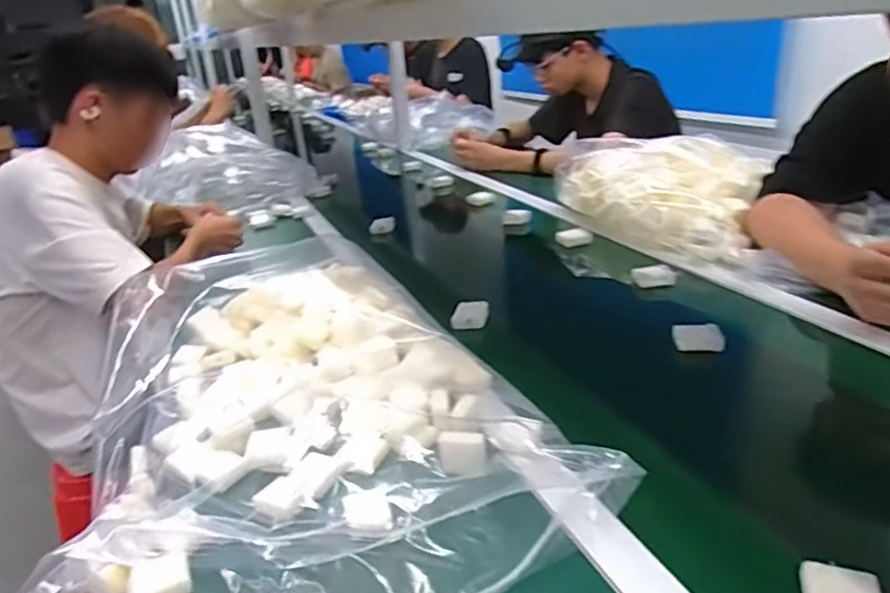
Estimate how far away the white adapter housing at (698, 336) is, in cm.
75.3
